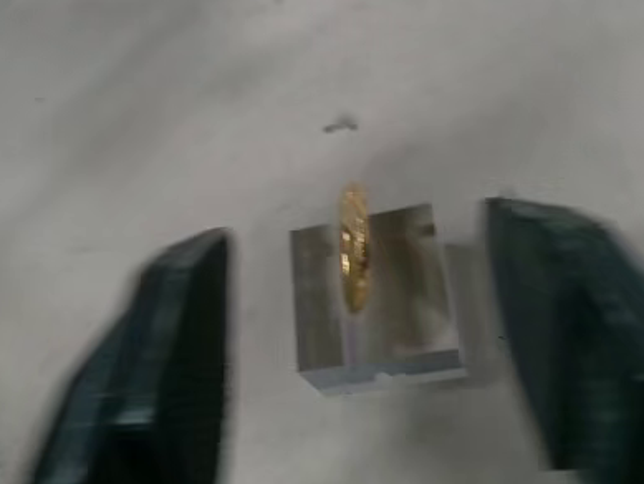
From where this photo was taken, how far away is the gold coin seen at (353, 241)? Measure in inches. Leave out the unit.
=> 4.9
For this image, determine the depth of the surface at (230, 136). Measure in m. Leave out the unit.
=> 0.170
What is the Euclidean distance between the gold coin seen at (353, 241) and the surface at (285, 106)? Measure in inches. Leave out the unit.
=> 2.4
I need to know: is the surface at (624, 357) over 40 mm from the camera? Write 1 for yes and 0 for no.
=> 1
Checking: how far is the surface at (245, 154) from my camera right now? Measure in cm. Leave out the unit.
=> 16.7
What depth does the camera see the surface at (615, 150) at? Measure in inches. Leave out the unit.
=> 5.7
